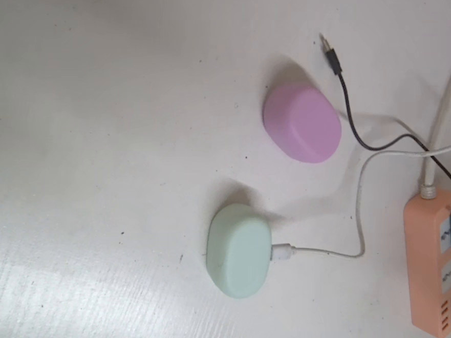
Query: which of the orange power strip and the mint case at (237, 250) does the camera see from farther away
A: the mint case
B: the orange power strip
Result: B
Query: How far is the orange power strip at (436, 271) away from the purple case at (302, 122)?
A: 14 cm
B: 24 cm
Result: B
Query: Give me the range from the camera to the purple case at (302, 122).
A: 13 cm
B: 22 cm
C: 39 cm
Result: B
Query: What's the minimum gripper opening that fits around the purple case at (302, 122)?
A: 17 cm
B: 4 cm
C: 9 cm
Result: B
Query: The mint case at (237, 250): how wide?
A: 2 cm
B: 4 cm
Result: B
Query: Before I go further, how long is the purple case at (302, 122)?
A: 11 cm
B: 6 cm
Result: B
